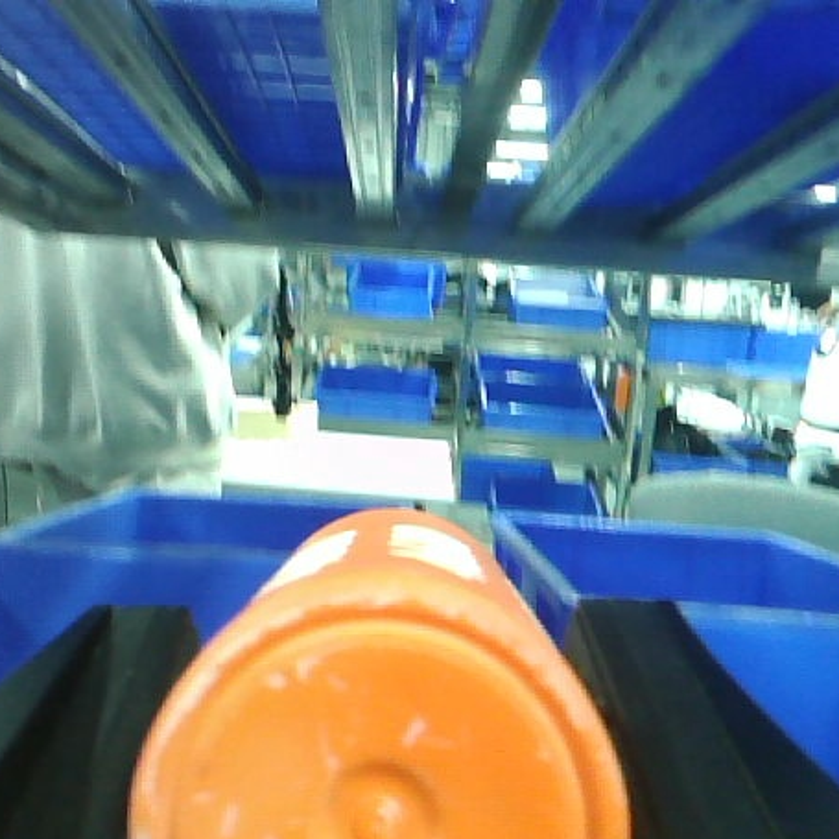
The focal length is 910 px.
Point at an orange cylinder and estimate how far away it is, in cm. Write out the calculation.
Pixel: (378, 756)
Endpoints: (166, 697), (590, 697)
Size in pixels = 590 - 166 = 424 px
Physical size ~ 4.3 cm
Depth = focal length * physical size / size in pixels = 910 * 4.3 / 424 = 9.2 cm
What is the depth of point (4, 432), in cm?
144.7
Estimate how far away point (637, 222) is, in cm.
96.7
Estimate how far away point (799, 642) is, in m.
0.602
